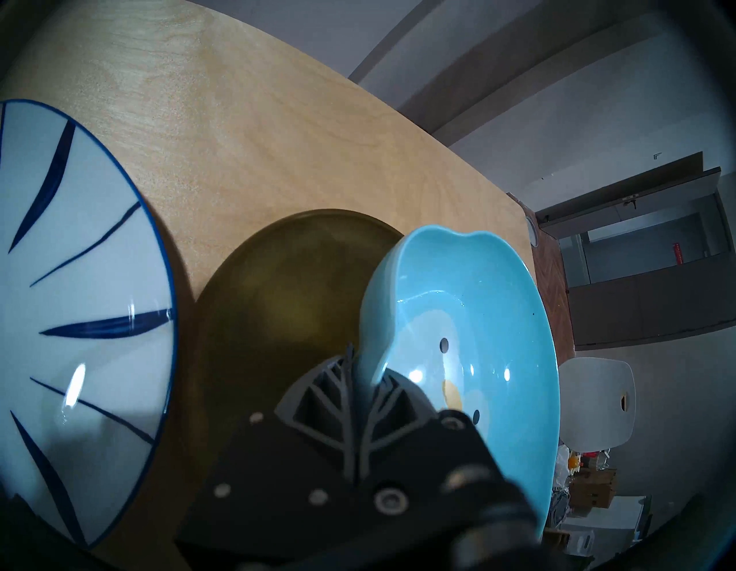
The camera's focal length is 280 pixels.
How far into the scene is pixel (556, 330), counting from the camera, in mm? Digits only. 2780
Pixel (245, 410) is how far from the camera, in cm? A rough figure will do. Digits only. 14
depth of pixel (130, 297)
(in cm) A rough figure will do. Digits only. 11
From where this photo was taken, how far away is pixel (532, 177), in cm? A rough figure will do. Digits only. 205
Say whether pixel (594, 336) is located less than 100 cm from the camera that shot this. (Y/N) N
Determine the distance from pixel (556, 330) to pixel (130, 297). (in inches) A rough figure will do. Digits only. 137
